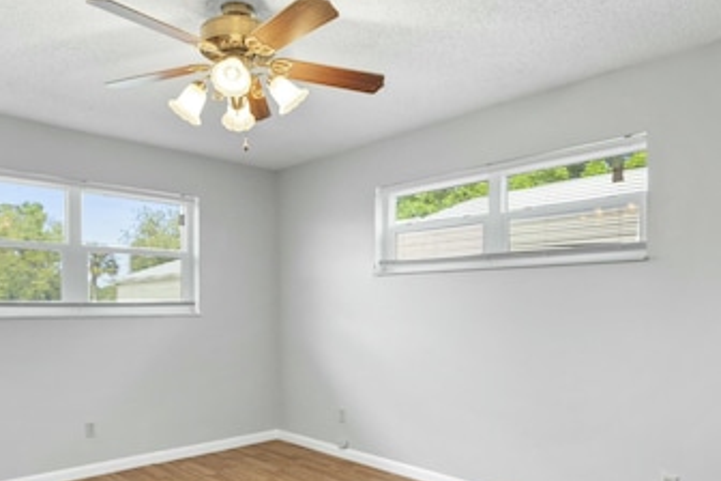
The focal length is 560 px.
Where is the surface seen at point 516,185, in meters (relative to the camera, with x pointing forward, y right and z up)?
(3.74, 0.98, 0.32)

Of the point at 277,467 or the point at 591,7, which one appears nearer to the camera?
the point at 591,7

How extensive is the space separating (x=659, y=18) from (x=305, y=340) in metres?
3.41

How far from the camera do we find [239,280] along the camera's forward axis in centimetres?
498

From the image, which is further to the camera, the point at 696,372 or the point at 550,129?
the point at 550,129

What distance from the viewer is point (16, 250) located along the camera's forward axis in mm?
3734

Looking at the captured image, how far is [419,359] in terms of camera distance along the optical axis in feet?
13.2

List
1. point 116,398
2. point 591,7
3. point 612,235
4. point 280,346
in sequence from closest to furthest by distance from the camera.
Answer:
point 591,7, point 612,235, point 116,398, point 280,346

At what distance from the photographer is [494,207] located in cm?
381

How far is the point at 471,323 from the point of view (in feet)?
12.3

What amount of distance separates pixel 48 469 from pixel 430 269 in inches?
120

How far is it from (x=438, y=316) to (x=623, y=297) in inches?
48.0

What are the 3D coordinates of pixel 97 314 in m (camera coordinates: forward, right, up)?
(4.02, -1.98, -0.57)

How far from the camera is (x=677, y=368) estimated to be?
2.89 metres

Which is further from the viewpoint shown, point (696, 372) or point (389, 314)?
point (389, 314)

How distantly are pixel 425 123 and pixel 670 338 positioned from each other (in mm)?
2127

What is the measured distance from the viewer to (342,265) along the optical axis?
15.3 feet

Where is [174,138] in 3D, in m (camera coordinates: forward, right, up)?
(4.32, -1.43, 0.75)

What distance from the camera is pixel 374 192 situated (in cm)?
450

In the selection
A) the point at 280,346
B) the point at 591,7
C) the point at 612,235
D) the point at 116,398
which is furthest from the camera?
the point at 280,346

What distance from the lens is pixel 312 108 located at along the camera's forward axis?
3.75 m

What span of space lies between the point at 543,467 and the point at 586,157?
6.04ft

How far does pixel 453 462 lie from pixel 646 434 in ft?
4.18
